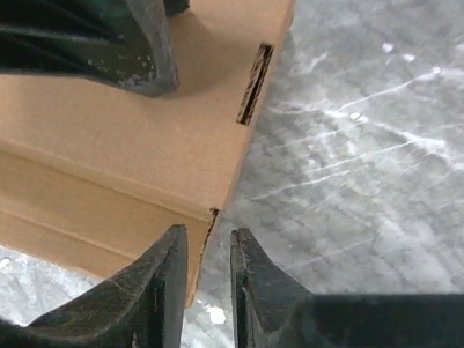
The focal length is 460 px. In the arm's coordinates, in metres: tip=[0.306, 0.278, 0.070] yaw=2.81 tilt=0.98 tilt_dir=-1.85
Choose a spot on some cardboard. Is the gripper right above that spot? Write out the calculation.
Cardboard: at (116, 161)
Going straight down, the gripper lands at: (229, 230)
Offset right in the image ~ -0.035 m
Offset up in the image ~ 0.025 m
Image right, in the arm's axes = (cos(yaw), sin(yaw)) = (cos(2.81), sin(2.81)) = (-0.946, 0.326)
Image up, in the arm's axes = (-sin(yaw), cos(yaw)) = (-0.326, -0.946)
Move = offset right * image right + offset up * image up = -0.035 * (-0.946, 0.326) + 0.025 * (-0.326, -0.946) = (0.025, -0.035) m
Goal = tip + move = (0.306, 0.278) + (0.025, -0.035) = (0.331, 0.243) m
Length of the move = sqrt(0.025**2 + (-0.035)**2) = 0.043 m
Lined up (within 0.02 m)? 0.043 >= 0.02, so no
